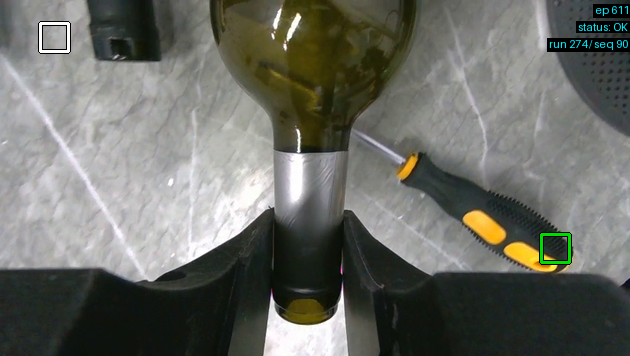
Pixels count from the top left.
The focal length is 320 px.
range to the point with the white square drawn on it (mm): 183
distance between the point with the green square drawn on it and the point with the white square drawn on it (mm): 299
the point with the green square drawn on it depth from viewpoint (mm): 165
